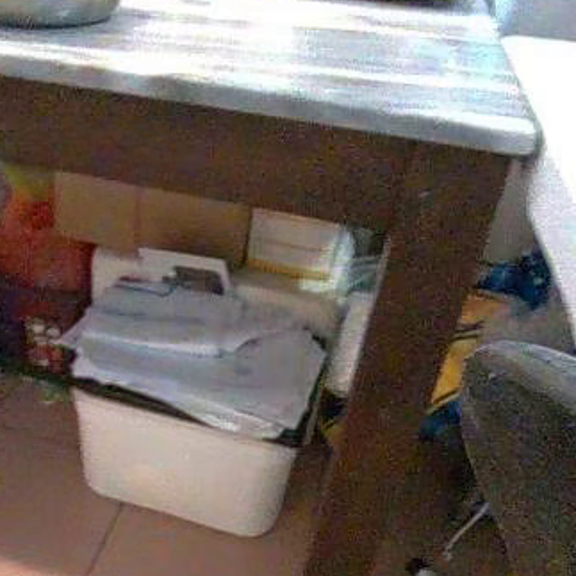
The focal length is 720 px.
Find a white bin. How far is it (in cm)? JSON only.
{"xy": [188, 425], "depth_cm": 93.5}
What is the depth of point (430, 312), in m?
0.528
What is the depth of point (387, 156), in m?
0.486
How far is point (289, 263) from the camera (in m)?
1.092
